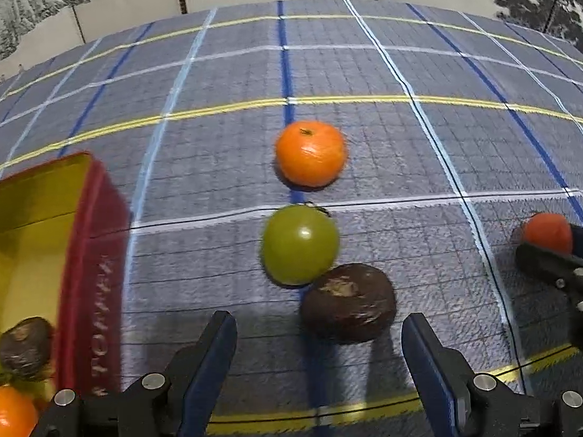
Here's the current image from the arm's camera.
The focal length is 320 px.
Could you tell me the width of the dark wrinkled round fruit at <349, 305>? Report lengths in millimeters. Reply in plain English.
I'd say 39 millimeters.
What's the grasp width for the tangerine at <311, 156>? Report lengths in millimeters. Reply in plain English.
I'd estimate 39 millimeters.
Of the tangerine at <311, 156> and the dark wrinkled round fruit at <349, 305>, which one is farther from the camera? Reply in plain English.
The tangerine sits farther back.
